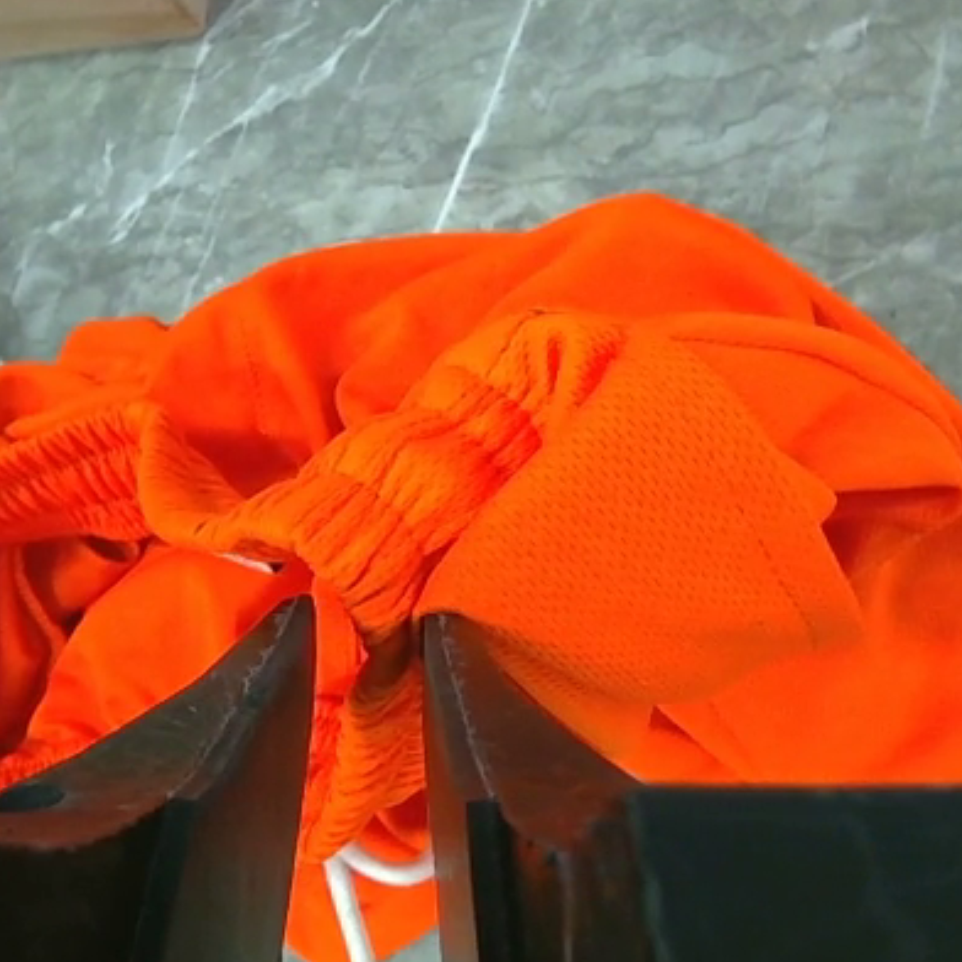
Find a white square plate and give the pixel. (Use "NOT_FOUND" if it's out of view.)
NOT_FOUND
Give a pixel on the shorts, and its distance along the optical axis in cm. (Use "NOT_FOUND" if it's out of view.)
(651, 509), 15.4 centimeters
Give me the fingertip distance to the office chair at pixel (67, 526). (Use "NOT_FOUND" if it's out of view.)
NOT_FOUND
